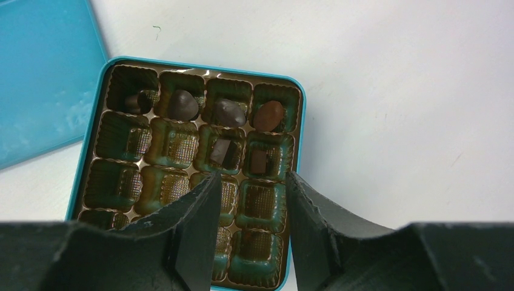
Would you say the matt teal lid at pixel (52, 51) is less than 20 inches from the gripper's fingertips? Yes.
